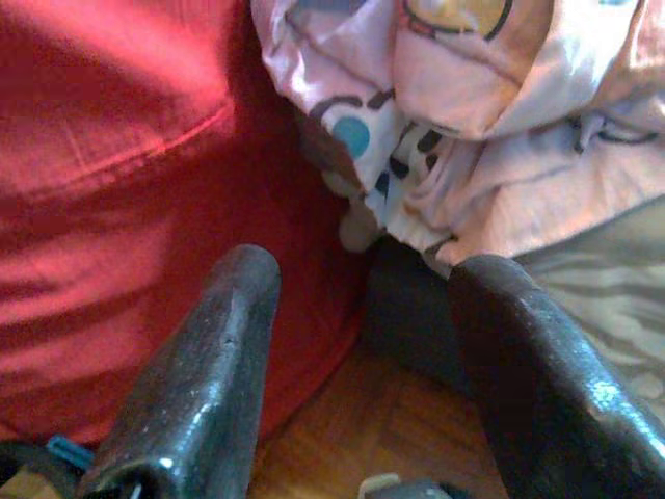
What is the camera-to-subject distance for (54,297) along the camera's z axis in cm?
23.0

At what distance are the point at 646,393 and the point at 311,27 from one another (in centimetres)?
37.4

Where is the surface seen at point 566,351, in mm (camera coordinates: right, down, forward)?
(35, 15, 61)

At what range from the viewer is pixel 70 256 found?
0.224 m

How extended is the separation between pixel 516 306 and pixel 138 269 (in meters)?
0.256

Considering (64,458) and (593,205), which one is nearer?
(593,205)

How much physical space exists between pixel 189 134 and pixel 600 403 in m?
0.236

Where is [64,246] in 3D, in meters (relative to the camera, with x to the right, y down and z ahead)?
(-0.141, -0.002, 0.218)

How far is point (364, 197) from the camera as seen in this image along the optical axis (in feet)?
0.965

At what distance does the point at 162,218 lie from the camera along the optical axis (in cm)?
26.5

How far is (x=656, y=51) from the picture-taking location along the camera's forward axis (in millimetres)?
197

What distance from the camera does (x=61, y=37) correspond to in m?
0.154

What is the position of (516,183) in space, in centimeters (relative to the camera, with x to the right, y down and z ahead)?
(10.5, -3.8, 23.5)

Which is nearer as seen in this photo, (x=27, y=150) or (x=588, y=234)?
(x=27, y=150)

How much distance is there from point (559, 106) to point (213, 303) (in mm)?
195

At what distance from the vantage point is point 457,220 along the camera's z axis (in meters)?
0.264

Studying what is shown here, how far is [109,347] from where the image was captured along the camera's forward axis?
28.2 centimetres

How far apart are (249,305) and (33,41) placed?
143 millimetres

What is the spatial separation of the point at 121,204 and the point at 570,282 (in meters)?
0.295

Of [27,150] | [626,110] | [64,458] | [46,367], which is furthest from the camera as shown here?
[64,458]

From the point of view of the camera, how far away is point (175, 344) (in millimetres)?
65

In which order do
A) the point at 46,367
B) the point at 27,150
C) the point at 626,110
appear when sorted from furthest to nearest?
the point at 46,367
the point at 626,110
the point at 27,150
